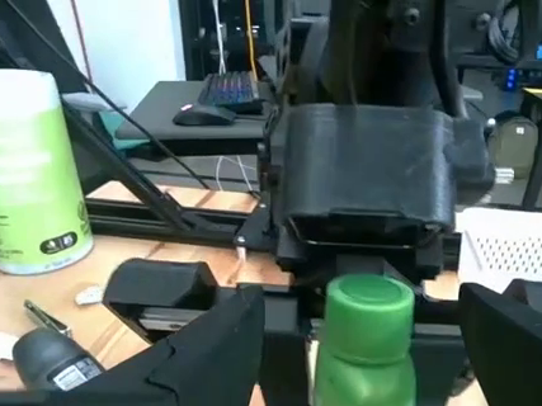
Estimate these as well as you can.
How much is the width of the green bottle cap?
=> I'd estimate 2.2 cm.
